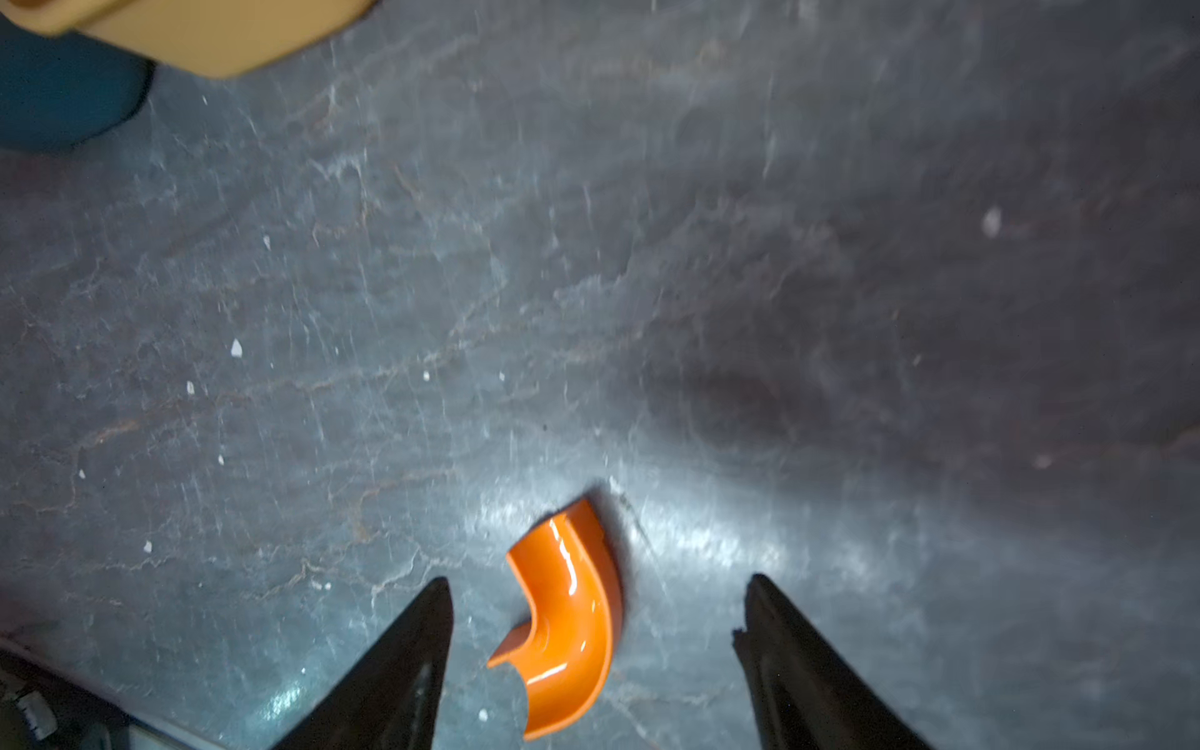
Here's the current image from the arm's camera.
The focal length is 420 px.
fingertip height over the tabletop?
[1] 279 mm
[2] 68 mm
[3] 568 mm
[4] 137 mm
[2] 68 mm
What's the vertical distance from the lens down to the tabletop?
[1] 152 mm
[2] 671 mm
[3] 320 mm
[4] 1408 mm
[1] 152 mm
